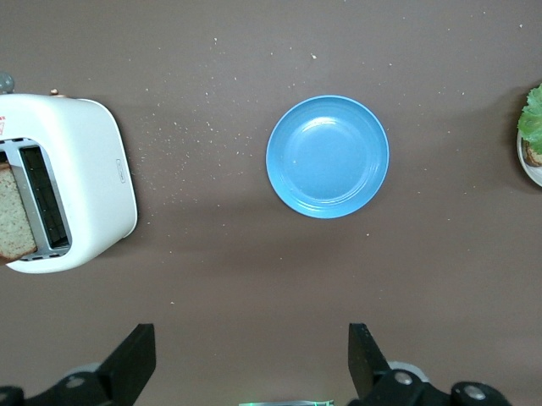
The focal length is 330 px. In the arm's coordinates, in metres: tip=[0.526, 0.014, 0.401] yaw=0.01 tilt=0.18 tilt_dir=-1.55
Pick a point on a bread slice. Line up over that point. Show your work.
Bread slice: at (18, 243)
Going straight down, the gripper lands at: (266, 180)
Gap right in the picture: about -0.291 m
Gap up in the picture: about -0.032 m
Picture right, in the arm's axes = (cos(yaw), sin(yaw)) = (cos(0.01), sin(0.01)) = (1.000, 0.010)
Picture up, in the arm's axes = (-sin(yaw), cos(yaw)) = (-0.010, 1.000)
Move = gap right * picture right + gap up * picture up = -0.291 * (1.000, 0.010) + (-0.032) * (-0.010, 1.000) = (-0.291, -0.035) m
New position = tip + move = (0.526, 0.014) + (-0.291, -0.035) = (0.235, -0.021) m
Length of the move = sqrt((-0.291)^2 + (-0.035)^2) = 0.293 m
Lined up already (within 0.02 m)? 0.293 >= 0.02, so no
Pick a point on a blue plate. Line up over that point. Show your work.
Blue plate: at (328, 150)
Going straight down, the gripper lands at: (266, 180)
Gap right in the picture: about 0.103 m
Gap up in the picture: about 0.050 m
Picture right, in the arm's axes = (cos(yaw), sin(yaw)) = (cos(0.01), sin(0.01)) = (1.000, 0.010)
Picture up, in the arm's axes = (-sin(yaw), cos(yaw)) = (-0.010, 1.000)
Move = gap right * picture right + gap up * picture up = 0.103 * (1.000, 0.010) + 0.050 * (-0.010, 1.000) = (0.102, 0.051) m
New position = tip + move = (0.526, 0.014) + (0.102, 0.051) = (0.628, 0.065) m
Length of the move = sqrt(0.102^2 + 0.051^2) = 0.114 m
Lined up already (within 0.02 m)? 0.114 >= 0.02, so no
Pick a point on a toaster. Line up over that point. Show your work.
Toaster: at (61, 143)
Going straight down, the gripper lands at: (266, 180)
Gap right in the picture: about -0.238 m
Gap up in the picture: about 0.080 m
Picture right, in the arm's axes = (cos(yaw), sin(yaw)) = (cos(0.01), sin(0.01)) = (1.000, 0.010)
Picture up, in the arm's axes = (-sin(yaw), cos(yaw)) = (-0.010, 1.000)
Move = gap right * picture right + gap up * picture up = -0.238 * (1.000, 0.010) + 0.080 * (-0.010, 1.000) = (-0.239, 0.078) m
New position = tip + move = (0.526, 0.014) + (-0.239, 0.078) = (0.287, 0.092) m
Length of the move = sqrt((-0.239)^2 + 0.078^2) = 0.251 m
Lined up already (within 0.02 m)? 0.251 >= 0.02, so no
